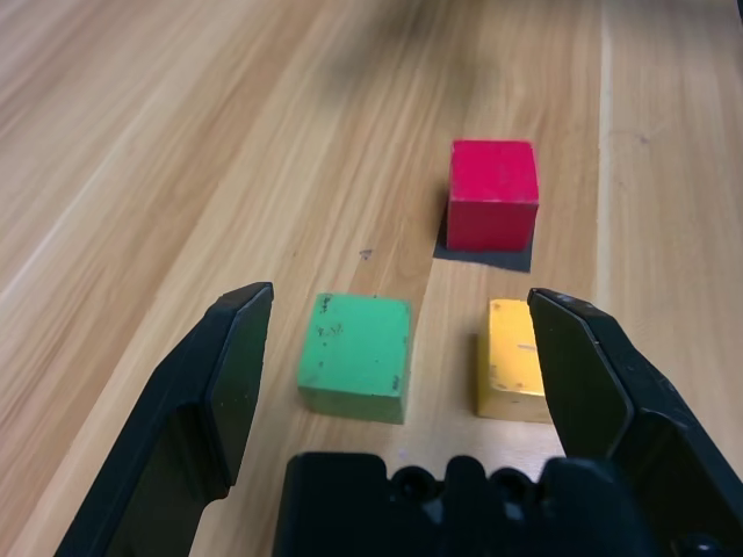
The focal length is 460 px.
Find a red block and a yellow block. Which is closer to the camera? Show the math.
Red block: pixel (493, 196), depth ≈ 20.5 cm
Yellow block: pixel (509, 376), depth ≈ 16.3 cm
Compare the depths: 16.3 < 20.5
Closer: yellow block
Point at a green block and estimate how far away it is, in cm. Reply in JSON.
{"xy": [354, 360], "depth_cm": 16.9}
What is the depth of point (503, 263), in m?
0.231
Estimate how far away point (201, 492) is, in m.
0.082
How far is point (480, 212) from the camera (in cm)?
21.1
